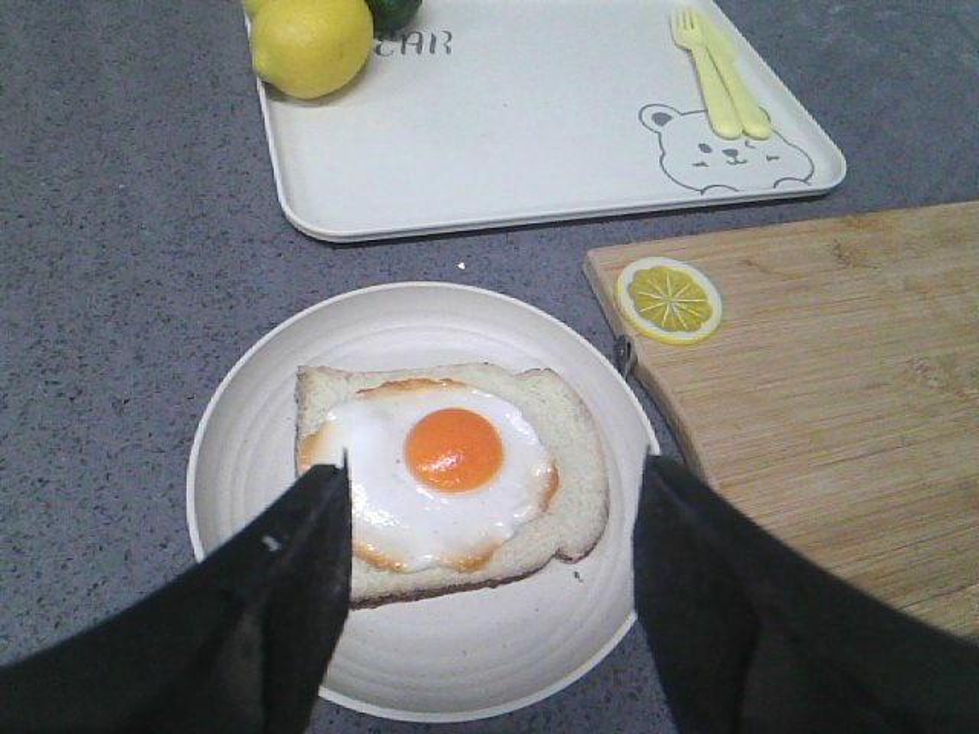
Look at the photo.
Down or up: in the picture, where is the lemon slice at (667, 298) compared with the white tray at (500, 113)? Down.
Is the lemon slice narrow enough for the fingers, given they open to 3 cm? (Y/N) N.
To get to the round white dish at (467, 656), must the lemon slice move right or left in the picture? Left.
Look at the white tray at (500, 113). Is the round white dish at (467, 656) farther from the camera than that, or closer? Closer.
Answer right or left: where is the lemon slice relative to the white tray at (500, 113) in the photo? Right.
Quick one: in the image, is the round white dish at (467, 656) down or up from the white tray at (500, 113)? Down.
